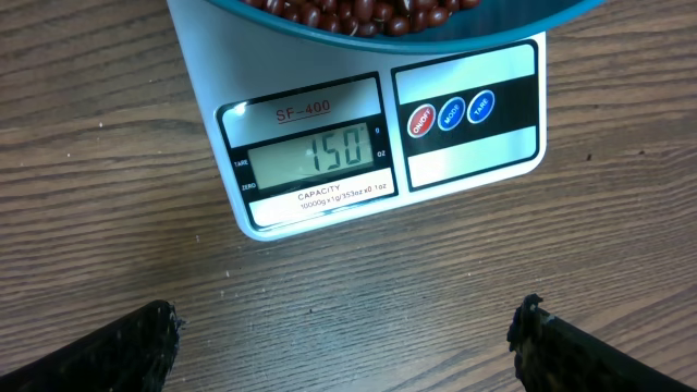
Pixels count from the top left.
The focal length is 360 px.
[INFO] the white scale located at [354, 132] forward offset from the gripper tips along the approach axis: 8.0 cm
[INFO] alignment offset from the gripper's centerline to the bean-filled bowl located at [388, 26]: 1.3 cm right; 7.1 cm up
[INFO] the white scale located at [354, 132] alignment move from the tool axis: 0.3 cm right; 3.0 cm up
